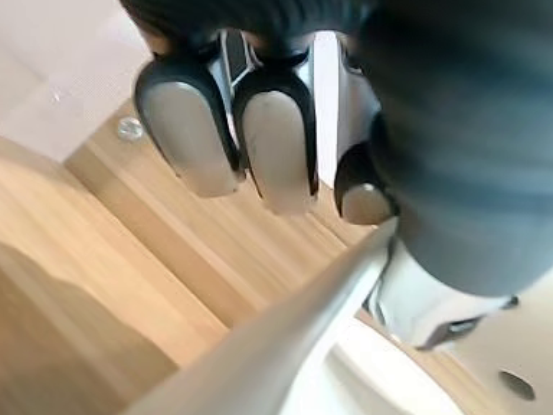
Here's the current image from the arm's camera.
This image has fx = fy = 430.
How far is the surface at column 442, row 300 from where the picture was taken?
78mm
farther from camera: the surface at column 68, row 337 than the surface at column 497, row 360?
no
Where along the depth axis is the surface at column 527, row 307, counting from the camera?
97mm
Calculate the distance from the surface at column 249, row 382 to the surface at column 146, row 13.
66mm
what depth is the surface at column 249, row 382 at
73mm
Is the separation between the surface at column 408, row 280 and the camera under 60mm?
no
